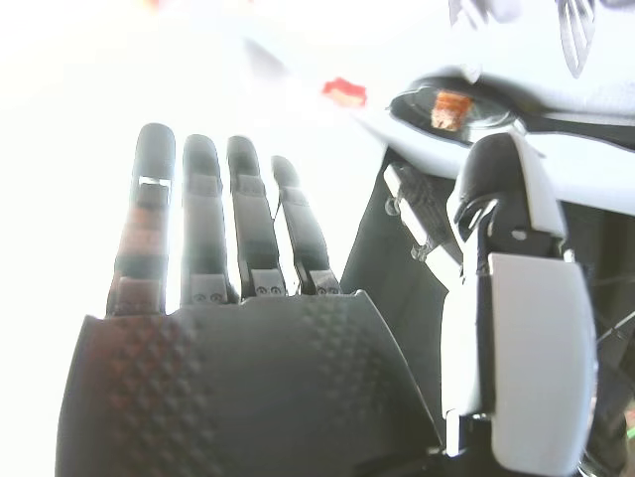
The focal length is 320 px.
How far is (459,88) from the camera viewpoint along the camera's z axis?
0.33m
